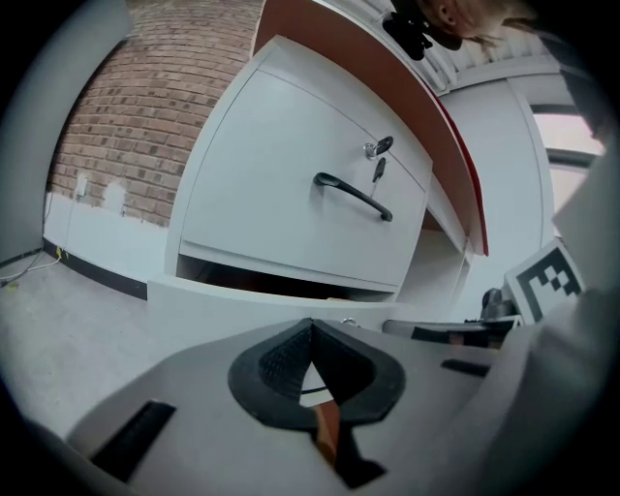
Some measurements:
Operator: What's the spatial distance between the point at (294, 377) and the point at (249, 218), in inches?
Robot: 4.9 inches
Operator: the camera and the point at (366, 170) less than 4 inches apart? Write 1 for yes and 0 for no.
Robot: 0
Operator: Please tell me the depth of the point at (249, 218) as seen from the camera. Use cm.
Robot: 11.4 centimeters
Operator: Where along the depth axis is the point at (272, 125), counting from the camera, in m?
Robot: 0.103 meters
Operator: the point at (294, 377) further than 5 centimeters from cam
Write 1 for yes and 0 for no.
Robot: 1
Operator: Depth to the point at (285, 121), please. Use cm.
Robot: 10.6 centimeters
